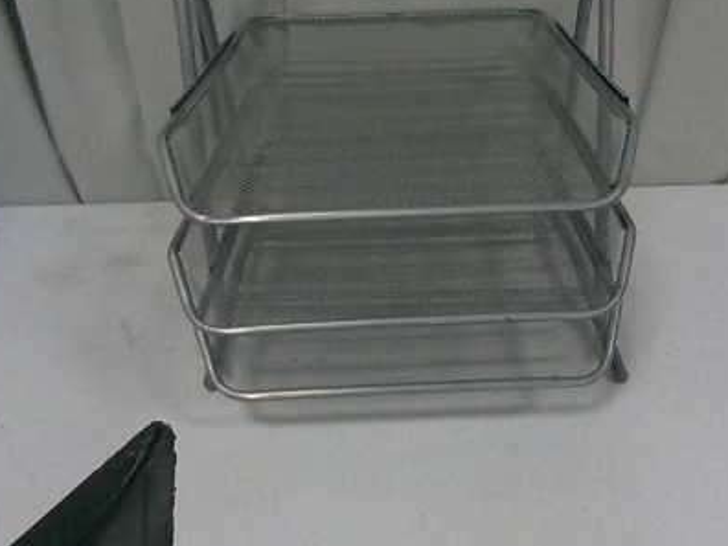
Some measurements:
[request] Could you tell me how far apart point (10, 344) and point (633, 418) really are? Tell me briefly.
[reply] About 45.9 cm apart.
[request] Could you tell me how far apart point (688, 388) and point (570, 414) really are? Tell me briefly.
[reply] About 8.8 cm apart.
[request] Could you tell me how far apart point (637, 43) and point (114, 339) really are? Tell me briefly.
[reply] About 51.5 cm apart.
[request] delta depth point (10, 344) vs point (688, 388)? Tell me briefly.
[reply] by 7.9 cm
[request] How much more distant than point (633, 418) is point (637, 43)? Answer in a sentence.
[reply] My estimate is 17.9 cm.
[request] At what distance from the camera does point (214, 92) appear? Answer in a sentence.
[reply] I'd say 51.9 cm.
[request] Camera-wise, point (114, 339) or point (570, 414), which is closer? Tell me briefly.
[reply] Point (570, 414), by the look of it.
